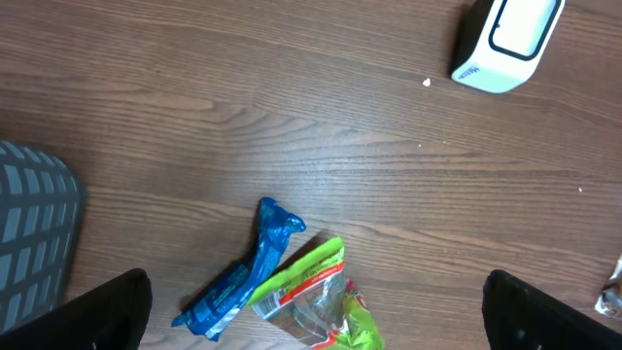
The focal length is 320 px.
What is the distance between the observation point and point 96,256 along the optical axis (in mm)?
358

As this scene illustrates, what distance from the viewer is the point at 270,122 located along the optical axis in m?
0.398

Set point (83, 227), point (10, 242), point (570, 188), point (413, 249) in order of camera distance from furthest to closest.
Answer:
point (570, 188) > point (413, 249) > point (83, 227) > point (10, 242)

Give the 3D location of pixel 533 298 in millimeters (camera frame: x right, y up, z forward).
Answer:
(49, -27, 69)

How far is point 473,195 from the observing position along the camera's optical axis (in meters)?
0.445

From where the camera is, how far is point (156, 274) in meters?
0.369

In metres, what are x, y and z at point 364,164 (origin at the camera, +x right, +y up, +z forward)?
(0.068, 0.015, 0.418)

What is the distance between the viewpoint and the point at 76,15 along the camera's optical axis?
36.2 cm

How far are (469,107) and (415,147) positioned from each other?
4.07 inches

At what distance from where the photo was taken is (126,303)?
8.4 centimetres

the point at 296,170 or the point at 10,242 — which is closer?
the point at 10,242

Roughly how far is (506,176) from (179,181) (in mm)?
448

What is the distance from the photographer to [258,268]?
1.127 feet

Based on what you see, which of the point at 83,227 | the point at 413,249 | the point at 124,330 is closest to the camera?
the point at 124,330

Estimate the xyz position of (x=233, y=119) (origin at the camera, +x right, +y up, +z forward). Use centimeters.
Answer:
(-9.9, 7.1, 39.0)

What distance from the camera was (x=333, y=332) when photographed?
349 millimetres

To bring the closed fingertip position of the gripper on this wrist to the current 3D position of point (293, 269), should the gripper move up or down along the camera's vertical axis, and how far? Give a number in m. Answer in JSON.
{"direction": "down", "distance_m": 0.075}

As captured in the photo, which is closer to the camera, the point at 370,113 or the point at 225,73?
the point at 225,73

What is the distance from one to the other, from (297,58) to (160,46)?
16.6 centimetres

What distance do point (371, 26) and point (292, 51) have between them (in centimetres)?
11.6

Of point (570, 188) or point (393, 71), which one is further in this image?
point (570, 188)

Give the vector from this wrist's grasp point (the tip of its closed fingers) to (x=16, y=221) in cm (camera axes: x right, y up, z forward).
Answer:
(-20.8, 0.2, 12.4)

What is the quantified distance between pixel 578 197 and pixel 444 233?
23.2 centimetres

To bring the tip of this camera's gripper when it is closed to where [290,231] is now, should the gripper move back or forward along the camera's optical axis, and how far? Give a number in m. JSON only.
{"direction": "forward", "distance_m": 0.272}

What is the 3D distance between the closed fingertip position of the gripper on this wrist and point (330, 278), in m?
0.266

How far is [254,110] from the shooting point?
1.294 feet

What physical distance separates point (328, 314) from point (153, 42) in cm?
37.7
